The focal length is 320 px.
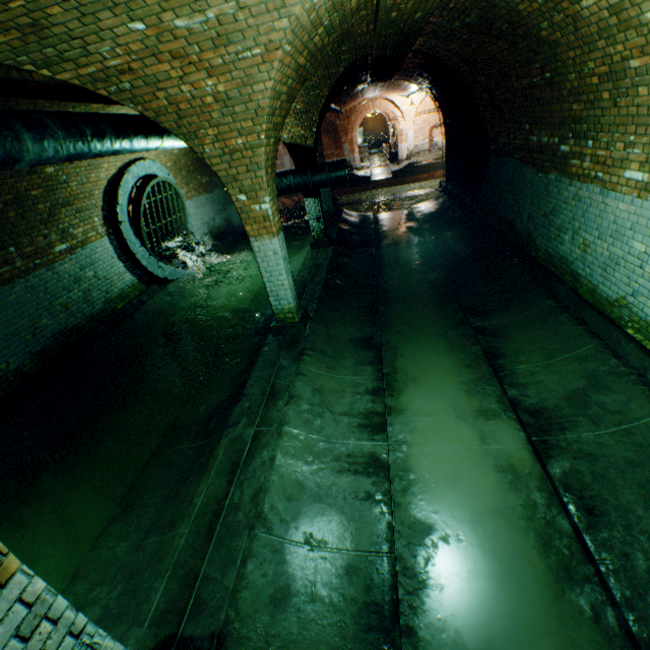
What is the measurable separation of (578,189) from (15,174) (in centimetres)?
929

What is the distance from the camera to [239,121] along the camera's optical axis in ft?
13.3

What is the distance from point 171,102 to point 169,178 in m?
7.33

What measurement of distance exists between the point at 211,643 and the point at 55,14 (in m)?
5.17

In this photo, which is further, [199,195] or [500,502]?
[199,195]

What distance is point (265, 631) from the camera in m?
2.55

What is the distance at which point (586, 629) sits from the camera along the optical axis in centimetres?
248

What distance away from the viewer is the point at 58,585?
3.47 m

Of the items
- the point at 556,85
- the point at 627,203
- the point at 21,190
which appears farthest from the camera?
the point at 21,190

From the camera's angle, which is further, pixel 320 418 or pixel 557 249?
pixel 557 249

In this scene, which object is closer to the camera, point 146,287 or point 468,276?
point 468,276

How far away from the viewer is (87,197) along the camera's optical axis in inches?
296

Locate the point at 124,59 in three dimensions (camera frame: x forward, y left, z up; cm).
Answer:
(327, 202, 267)

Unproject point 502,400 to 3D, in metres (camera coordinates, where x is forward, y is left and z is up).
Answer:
(4.48, -2.44, -1.04)

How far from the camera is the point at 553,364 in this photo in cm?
461

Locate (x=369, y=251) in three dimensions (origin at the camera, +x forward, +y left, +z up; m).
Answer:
(10.26, -1.39, 2.32)

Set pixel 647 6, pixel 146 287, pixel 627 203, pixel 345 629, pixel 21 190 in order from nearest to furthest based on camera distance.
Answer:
pixel 345 629 → pixel 647 6 → pixel 627 203 → pixel 21 190 → pixel 146 287

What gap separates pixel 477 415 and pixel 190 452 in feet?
12.9

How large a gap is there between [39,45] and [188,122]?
141 centimetres

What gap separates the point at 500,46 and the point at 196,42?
16.4 feet

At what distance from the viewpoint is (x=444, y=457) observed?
3914mm

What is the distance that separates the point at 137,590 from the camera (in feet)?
9.77

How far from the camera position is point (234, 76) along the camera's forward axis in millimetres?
3553
